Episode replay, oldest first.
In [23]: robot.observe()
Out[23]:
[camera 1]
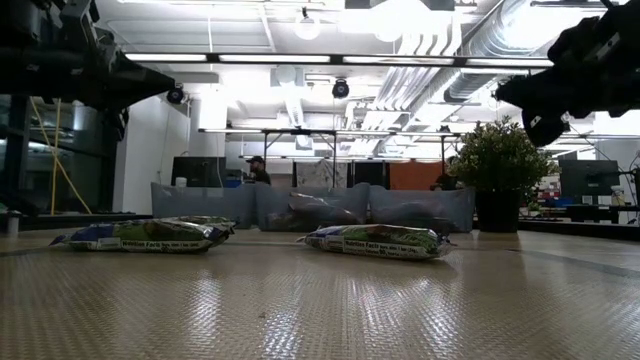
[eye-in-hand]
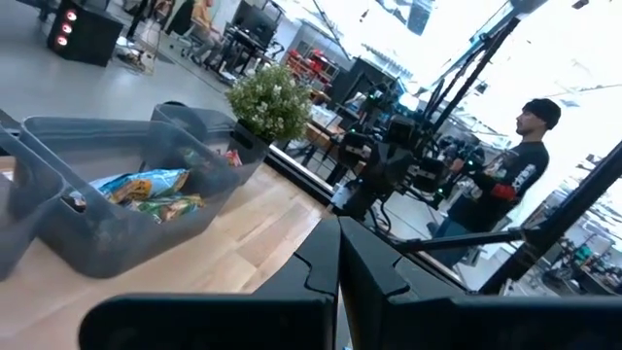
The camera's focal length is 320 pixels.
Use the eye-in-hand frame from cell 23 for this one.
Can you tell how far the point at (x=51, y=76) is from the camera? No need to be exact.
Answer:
2.6 m
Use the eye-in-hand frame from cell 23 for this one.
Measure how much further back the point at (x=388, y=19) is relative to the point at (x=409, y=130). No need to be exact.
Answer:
3.9 m
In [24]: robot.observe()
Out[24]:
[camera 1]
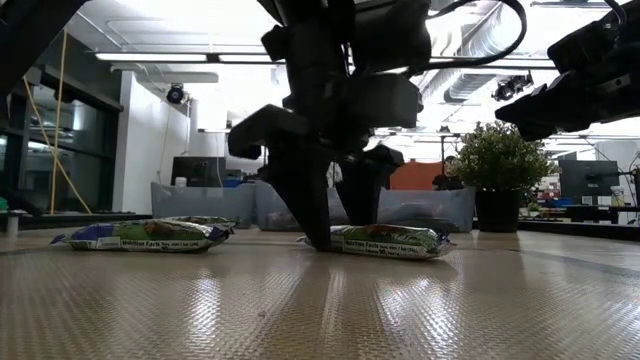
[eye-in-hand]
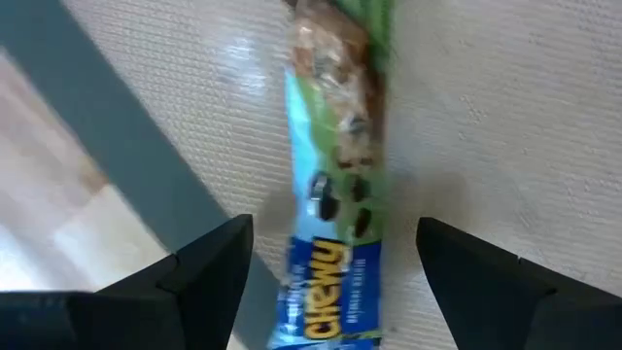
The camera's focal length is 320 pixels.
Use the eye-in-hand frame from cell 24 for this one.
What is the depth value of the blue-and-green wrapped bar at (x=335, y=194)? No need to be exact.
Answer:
0.1 m
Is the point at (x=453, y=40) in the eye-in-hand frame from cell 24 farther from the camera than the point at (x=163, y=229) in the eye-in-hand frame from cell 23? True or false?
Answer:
False
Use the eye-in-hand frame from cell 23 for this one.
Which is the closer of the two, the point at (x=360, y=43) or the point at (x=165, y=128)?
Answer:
The point at (x=165, y=128)
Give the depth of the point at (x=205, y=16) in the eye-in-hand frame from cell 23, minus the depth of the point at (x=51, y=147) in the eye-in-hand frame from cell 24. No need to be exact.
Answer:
4.4 m
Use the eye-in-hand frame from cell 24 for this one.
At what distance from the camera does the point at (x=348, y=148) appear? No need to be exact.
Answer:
0.1 m
